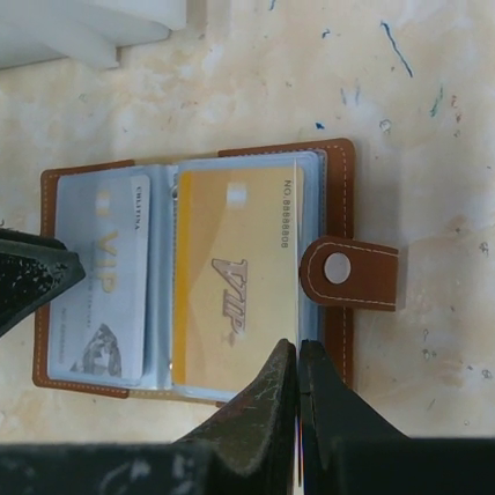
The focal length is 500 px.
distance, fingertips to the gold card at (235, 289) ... 5.3 cm.
